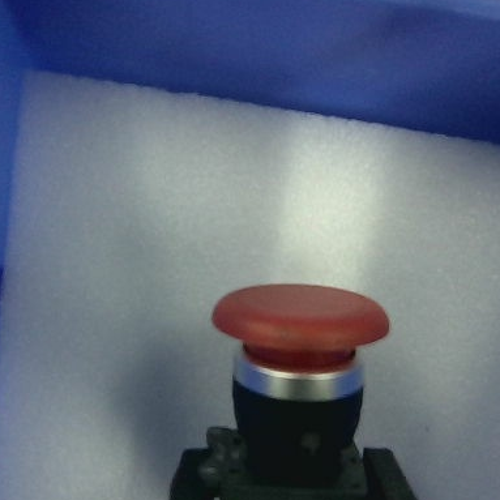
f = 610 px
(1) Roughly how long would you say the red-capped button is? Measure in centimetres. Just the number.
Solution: 4
